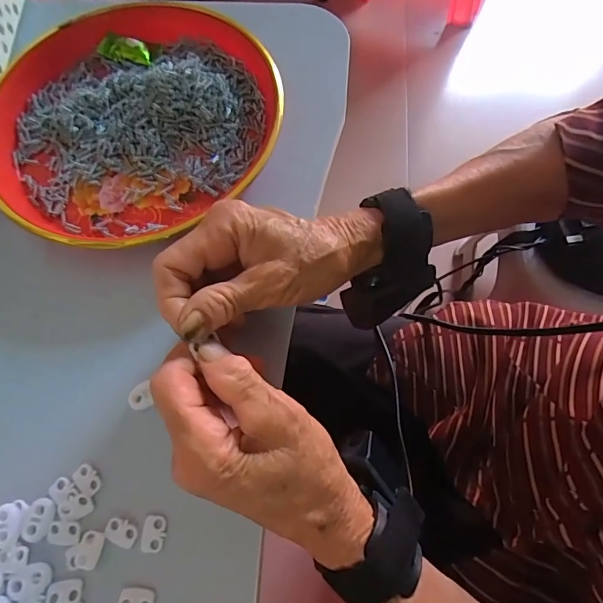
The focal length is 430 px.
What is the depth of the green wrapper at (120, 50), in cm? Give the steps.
Opposite edges: (97, 46), (150, 56)
Actual size ≈ 4.4 cm
Size in pixels = √((150 - 97)² + (56 - 46)²) = 54 px
Distance from the camera = focal length · actual size / size in pixels = 430 · 4.4 / 54 = 35.0 cm
